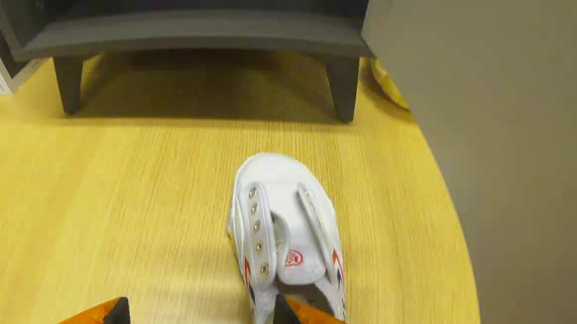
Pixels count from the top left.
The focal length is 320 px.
### distance camera the spot at [155, 188]
(in centimeters) Leave out the unit.
29.1

### Please give distance of the spot at [49, 86] from the spot at [373, 206]. (in centimeters) Leave out the unit.
46.3

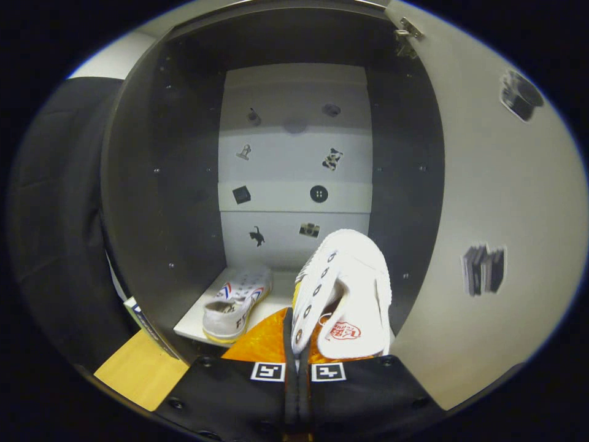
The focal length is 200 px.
### distance camera the spot at [353, 102]
(in centimeters) Leave out the unit.
37.6

### Please give distance of the spot at [429, 162] from the spot at [229, 302]. (in centimeters) Leave out the unit.
34.2

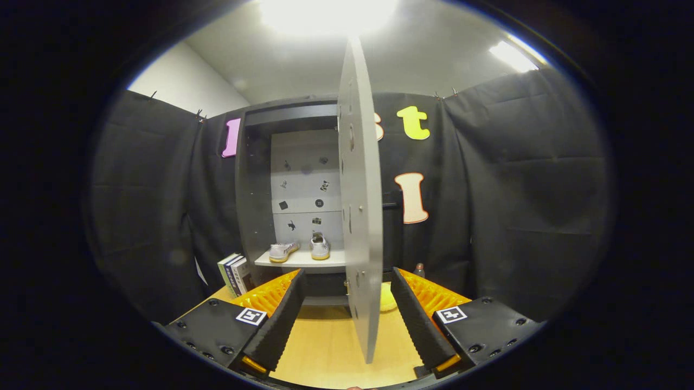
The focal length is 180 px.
### distance camera the spot at [466, 306]
(in centimeters) Leave out the unit.
6.6

### Please give distance of the spot at [466, 306] from the spot at [454, 200]. (in centimeters) Leave out the unit.
96.4

